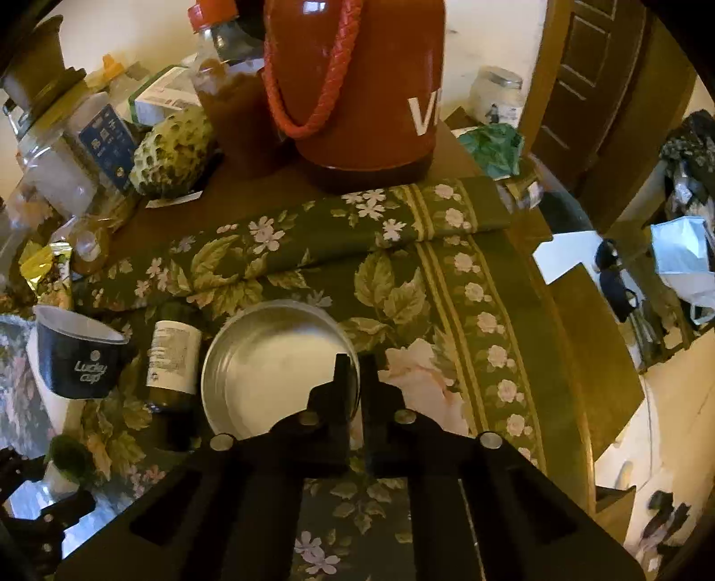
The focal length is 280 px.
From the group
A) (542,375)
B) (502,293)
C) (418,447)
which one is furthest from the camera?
(502,293)

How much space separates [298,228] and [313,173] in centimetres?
4.7

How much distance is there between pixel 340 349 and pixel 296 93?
0.133 metres

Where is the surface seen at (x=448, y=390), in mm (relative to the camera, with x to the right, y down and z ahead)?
(46, 43, 115)

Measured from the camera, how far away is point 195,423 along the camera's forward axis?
116mm

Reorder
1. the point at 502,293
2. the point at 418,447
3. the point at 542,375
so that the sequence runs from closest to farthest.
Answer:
the point at 418,447 → the point at 542,375 → the point at 502,293

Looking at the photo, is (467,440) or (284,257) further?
(284,257)

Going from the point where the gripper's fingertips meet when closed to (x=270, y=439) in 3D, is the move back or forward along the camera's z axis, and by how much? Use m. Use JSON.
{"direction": "back", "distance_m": 0.059}

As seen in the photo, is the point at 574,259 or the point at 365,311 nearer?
the point at 365,311

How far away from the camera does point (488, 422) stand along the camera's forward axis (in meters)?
0.106

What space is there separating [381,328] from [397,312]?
0.43 inches

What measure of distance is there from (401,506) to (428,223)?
141 millimetres

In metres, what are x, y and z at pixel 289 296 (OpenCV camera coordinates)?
(-0.031, 0.000, 0.143)

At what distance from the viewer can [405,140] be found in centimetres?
13.4

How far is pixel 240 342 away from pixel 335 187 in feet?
0.356

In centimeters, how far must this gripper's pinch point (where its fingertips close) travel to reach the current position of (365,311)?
3.0

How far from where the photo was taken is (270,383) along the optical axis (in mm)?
123

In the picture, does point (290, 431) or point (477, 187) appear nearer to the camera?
point (290, 431)

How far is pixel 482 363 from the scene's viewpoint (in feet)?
0.389

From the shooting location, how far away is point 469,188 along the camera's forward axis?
0.145m

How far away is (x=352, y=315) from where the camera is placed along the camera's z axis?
0.443 ft

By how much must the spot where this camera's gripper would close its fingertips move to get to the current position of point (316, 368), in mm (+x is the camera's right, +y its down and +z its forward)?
(-16, -3, -7)

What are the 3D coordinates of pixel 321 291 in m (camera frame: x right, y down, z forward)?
(-0.014, -0.003, 0.142)

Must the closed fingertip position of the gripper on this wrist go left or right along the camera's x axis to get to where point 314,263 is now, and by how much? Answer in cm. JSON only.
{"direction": "left", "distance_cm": 2.0}

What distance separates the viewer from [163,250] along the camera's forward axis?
6.16 inches

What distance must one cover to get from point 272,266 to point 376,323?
63 mm

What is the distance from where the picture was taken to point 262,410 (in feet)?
0.389
